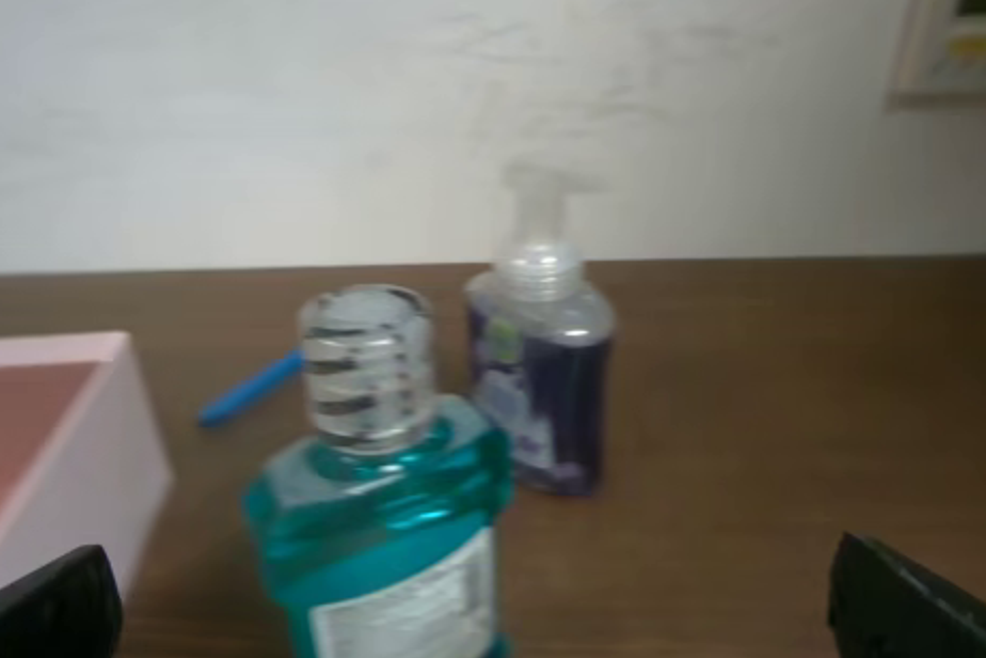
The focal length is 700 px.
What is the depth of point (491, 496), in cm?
19.5
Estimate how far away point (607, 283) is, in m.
0.567
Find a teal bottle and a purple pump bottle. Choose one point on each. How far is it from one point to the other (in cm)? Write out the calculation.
Teal bottle: at (376, 500), depth ≈ 17.4 cm
Purple pump bottle: at (543, 319), depth ≈ 31.6 cm
Difference across the image ≈ 7.8 cm
Depth difference = 31.6 − 17.4 = 14.2 cm
Total distance = √(difference across the image² + depth difference²) = √(7.8² + 14.2²) = 16.2 cm
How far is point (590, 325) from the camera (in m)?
0.312
